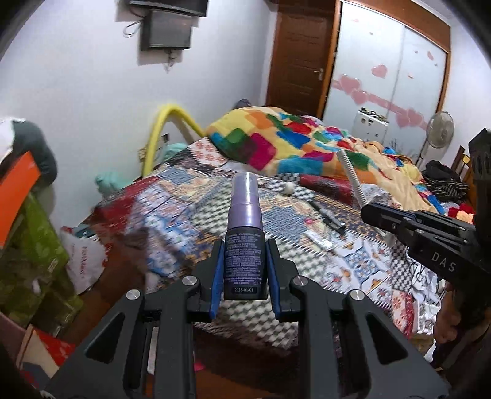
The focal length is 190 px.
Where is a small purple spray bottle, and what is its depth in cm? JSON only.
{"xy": [244, 275], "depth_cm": 9.4}
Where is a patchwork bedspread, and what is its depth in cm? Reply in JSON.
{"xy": [268, 139], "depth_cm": 81.9}
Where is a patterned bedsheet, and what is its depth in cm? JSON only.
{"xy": [166, 220], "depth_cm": 40.5}
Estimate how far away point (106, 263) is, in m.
0.75
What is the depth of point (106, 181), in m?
0.77
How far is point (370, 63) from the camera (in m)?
1.35
